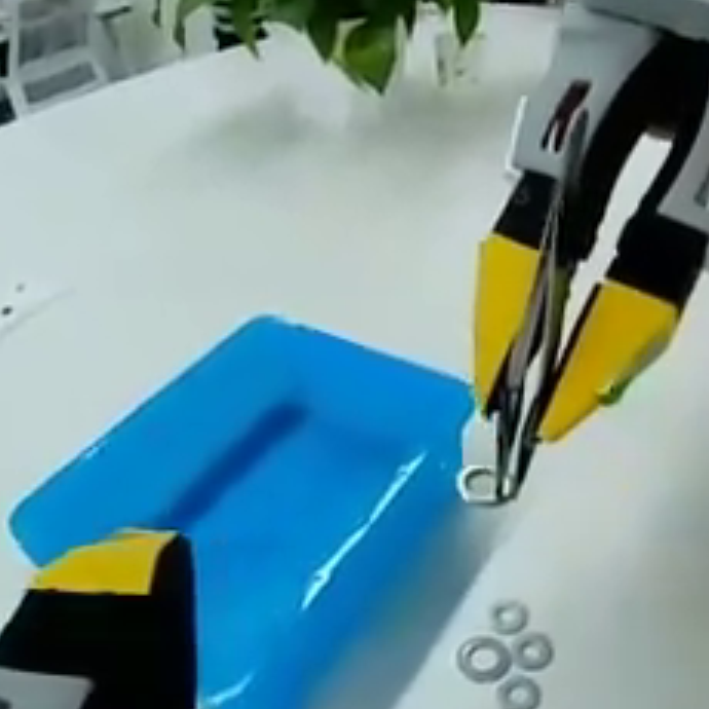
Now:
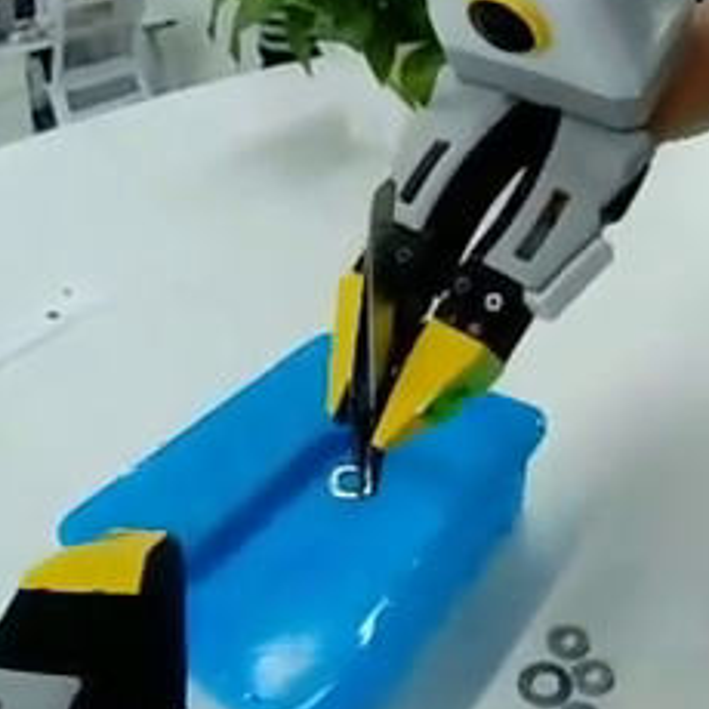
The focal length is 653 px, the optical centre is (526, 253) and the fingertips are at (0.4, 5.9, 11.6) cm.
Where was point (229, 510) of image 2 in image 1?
[177, 494]
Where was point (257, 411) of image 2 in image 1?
[198, 395]
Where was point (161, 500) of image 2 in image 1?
[111, 487]
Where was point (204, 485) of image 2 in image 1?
[150, 470]
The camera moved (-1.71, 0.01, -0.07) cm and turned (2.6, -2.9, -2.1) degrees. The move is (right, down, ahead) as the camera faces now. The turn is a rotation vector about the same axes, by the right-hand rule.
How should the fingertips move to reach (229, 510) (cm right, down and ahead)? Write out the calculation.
Same point in image 1: (177, 494)
Lens distortion: too large to triangulate
Depth ≈ 25.0 cm
Right of the camera ≈ -13.1 cm
Down from the camera ≈ 11.3 cm
Offset = (right, down, depth) - fingertips = (-13.1, 11.3, 25.0) - (0.4, 5.9, 11.6) = (-13.5, 5.4, 13.4) cm
If I closed now, would that point be between the fingertips? no
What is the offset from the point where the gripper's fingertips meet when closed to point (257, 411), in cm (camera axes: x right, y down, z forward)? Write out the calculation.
Same point in image 1: (198, 395)
Lens distortion: too large to triangulate
Depth ≈ 26.4 cm
Right of the camera ≈ -11.8 cm
Down from the camera ≈ 6.9 cm
Offset = (right, down, depth) - fingertips = (-11.8, 6.9, 26.4) - (0.4, 5.9, 11.6) = (-12.2, 1.0, 14.8) cm
If I closed now, would that point be between the fingertips? no
